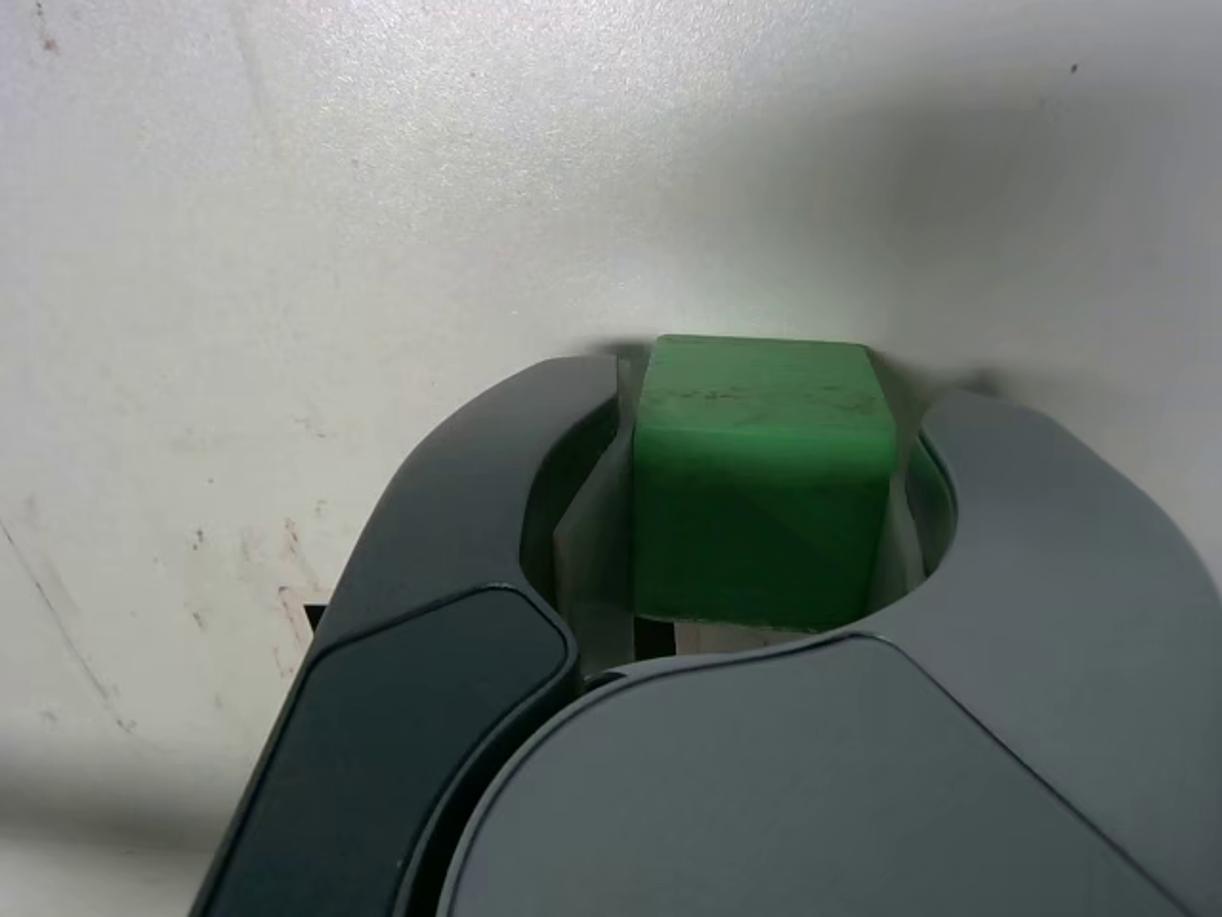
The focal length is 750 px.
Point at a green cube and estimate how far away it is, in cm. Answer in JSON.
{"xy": [766, 438], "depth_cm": 10.8}
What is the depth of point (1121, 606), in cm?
6.7
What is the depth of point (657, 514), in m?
0.114
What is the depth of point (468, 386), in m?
0.158
